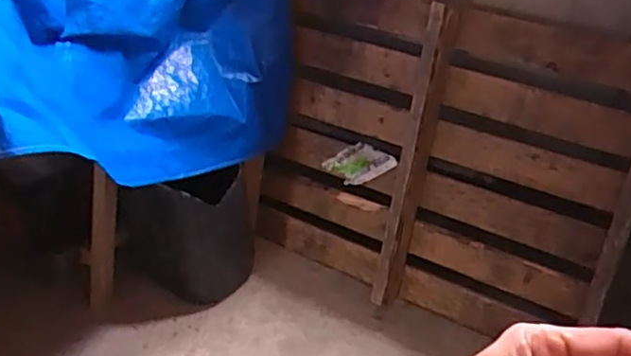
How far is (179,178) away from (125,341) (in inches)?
17.93

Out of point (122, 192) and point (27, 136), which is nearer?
point (27, 136)

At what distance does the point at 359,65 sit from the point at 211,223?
541 mm

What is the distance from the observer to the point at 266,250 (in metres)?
1.725

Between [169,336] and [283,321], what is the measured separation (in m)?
0.269

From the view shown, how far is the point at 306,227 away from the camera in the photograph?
1.665 meters

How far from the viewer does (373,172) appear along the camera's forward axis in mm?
1523

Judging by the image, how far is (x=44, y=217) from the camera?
1.772 metres

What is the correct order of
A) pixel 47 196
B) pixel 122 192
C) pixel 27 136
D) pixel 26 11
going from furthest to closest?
1. pixel 47 196
2. pixel 122 192
3. pixel 26 11
4. pixel 27 136

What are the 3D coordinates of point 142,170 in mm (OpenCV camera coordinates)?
(-331, -13, 1223)

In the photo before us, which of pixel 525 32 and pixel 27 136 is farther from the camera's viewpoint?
pixel 525 32

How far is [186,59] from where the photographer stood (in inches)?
54.38

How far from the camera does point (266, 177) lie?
170.0 cm

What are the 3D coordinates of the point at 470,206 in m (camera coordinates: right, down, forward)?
(0.361, 0.067, 1.391)

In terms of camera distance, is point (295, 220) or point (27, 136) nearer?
point (27, 136)

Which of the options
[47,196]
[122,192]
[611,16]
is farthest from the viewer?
[47,196]

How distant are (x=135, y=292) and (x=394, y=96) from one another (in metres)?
0.806

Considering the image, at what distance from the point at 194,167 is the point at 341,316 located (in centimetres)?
50.9

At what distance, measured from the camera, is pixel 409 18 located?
1398 millimetres

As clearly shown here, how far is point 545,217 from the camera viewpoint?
128.6cm

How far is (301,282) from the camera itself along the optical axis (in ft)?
5.404

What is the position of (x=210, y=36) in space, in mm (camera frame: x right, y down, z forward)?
(-233, -318, 1423)

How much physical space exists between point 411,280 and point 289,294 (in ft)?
1.056
